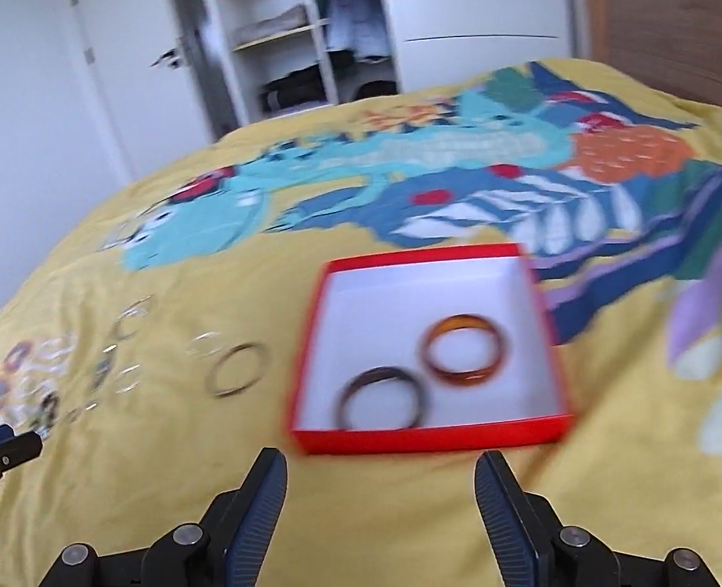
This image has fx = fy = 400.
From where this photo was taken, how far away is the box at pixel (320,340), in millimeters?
374 mm

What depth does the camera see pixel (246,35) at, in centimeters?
145.1 cm

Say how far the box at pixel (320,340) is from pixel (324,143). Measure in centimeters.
67.2 cm

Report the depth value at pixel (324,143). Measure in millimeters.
910 mm

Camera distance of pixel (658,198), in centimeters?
40.9 cm

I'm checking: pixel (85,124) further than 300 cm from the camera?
no

